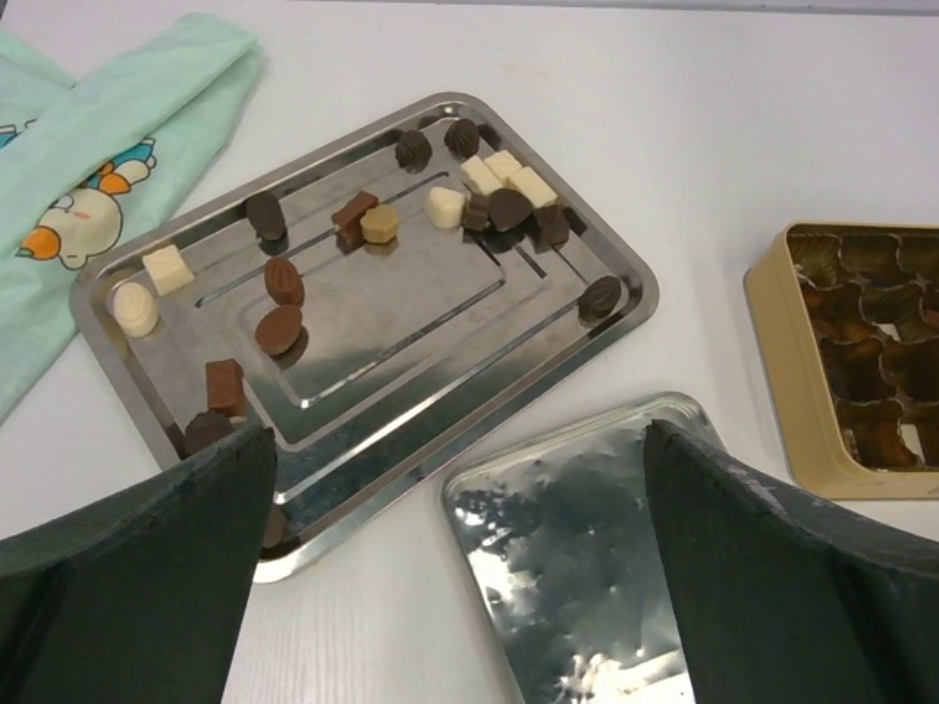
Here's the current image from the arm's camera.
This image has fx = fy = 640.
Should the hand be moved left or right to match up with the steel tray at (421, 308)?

Left, that's it.

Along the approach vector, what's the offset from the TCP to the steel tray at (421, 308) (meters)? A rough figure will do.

0.23 m ahead.

